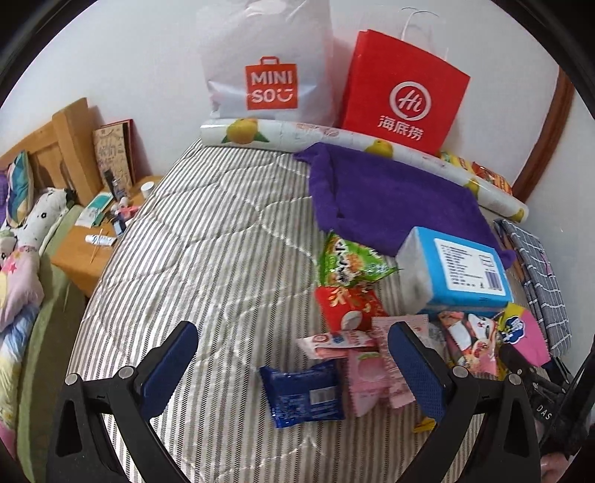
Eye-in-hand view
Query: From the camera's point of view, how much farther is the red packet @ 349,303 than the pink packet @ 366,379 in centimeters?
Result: ~3.9 cm
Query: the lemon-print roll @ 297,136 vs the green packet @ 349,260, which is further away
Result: the lemon-print roll
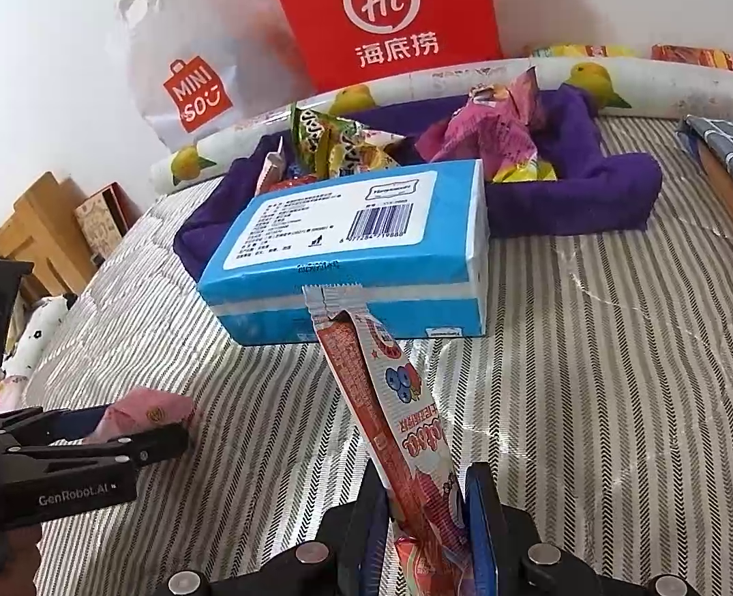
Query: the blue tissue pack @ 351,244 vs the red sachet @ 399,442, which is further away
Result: the blue tissue pack
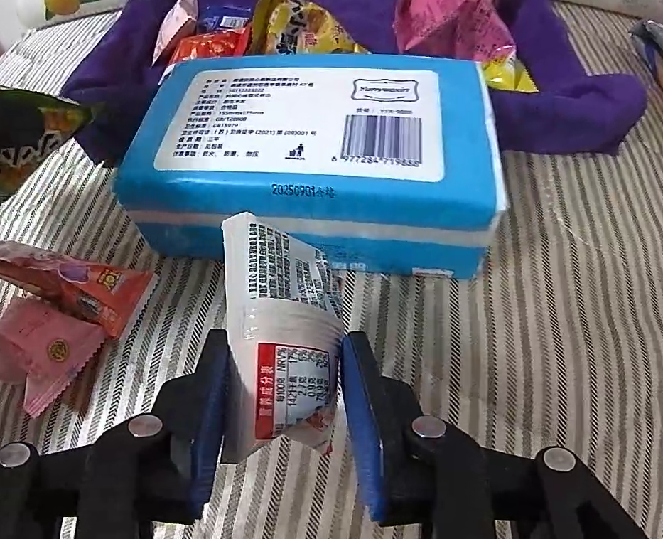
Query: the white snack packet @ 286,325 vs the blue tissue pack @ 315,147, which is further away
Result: the blue tissue pack
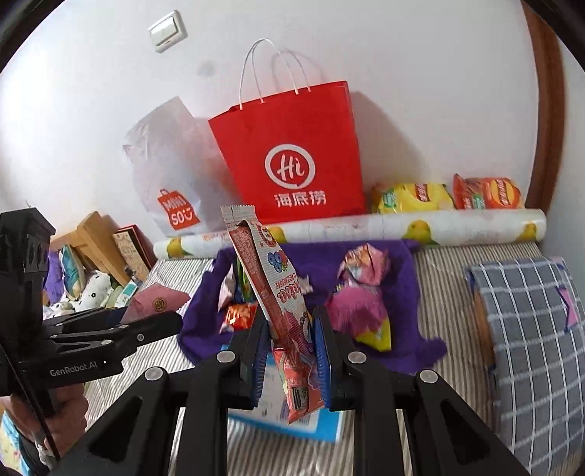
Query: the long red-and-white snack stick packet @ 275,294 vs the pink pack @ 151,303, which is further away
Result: the pink pack
